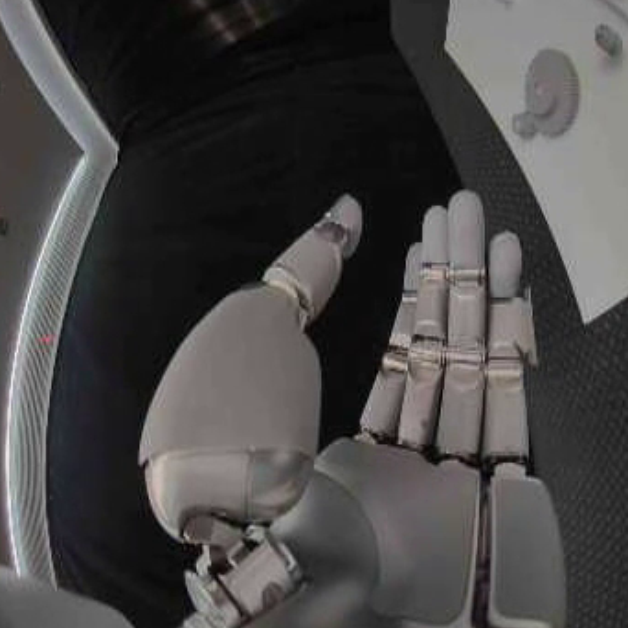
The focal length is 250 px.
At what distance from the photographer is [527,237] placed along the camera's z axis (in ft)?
0.66

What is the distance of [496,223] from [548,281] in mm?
112

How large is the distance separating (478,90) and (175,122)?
3.209ft

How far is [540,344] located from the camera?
20.1cm

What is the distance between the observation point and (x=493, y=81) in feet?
0.61

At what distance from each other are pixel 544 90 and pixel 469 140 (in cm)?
19.6

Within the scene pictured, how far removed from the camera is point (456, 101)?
0.29 metres

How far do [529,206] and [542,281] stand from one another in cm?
6.6

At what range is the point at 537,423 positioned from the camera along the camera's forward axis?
214mm

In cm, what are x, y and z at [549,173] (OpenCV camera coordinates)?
(20.7, -9.9, 14.2)

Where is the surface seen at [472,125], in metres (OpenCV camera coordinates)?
(0.218, -0.212, 0.262)

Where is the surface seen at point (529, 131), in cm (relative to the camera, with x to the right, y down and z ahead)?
(18.8, -13.0, 14.2)

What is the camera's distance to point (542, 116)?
12.0 centimetres

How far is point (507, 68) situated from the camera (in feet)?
0.50

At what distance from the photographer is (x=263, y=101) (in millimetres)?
734

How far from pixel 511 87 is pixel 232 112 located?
86.4 cm

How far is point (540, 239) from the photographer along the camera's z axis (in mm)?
179

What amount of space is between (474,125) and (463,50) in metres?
0.09
